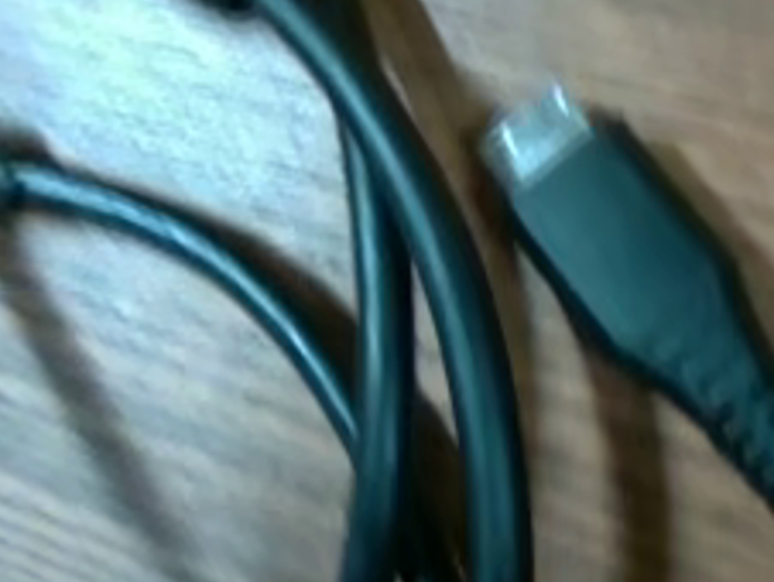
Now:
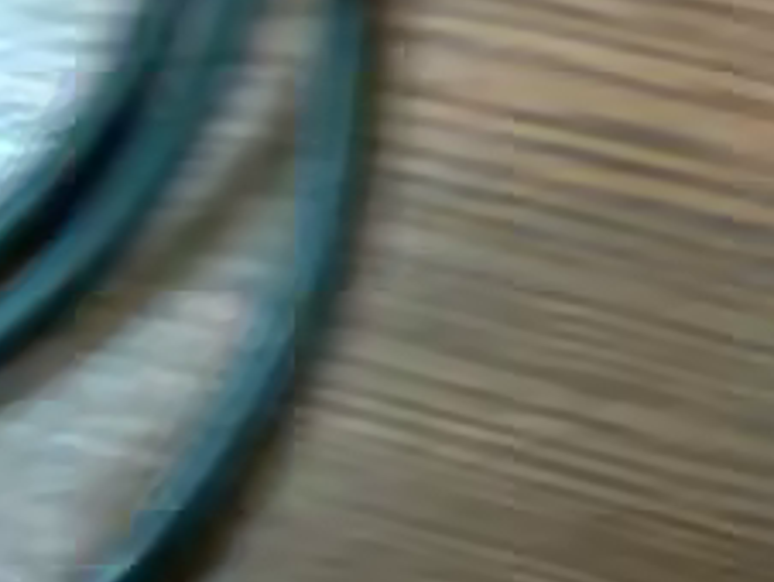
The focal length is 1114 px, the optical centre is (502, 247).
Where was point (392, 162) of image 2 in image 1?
out of view
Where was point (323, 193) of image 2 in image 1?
out of view
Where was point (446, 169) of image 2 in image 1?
out of view
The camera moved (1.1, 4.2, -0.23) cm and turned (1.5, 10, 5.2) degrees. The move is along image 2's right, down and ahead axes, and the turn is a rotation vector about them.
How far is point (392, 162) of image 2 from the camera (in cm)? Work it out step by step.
In image 1: out of view, so can't triangulate
Depth by eye: about 10.8 cm
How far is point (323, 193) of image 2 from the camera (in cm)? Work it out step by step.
In image 1: out of view, so can't triangulate
Depth by eye: about 10.8 cm
